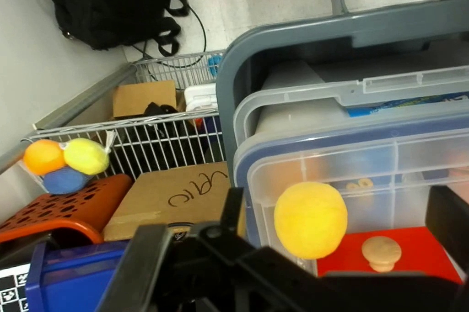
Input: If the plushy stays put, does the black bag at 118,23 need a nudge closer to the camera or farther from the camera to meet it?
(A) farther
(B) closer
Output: B
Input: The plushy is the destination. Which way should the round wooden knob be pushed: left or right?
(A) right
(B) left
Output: B
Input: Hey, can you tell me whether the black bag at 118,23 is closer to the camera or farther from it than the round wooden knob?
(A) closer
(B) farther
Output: B
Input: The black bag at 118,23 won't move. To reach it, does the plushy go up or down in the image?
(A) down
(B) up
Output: B
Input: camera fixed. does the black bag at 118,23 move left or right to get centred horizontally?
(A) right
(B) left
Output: A
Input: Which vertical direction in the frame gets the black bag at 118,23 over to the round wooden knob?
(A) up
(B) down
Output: B
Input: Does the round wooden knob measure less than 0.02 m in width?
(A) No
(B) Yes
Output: A
